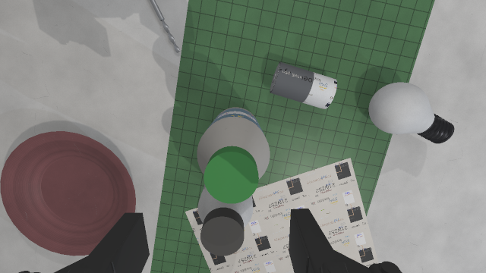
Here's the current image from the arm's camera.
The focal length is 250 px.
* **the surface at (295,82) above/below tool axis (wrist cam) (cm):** up 4.5
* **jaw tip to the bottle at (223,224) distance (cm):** 6.6
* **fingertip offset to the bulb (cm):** right 16.7, up 1.9 and forward 13.8
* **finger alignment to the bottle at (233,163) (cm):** right 0.6 and up 1.5
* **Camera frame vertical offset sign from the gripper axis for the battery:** up
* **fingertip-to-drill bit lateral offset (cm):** left 6.8
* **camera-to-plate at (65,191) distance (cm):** 29.4
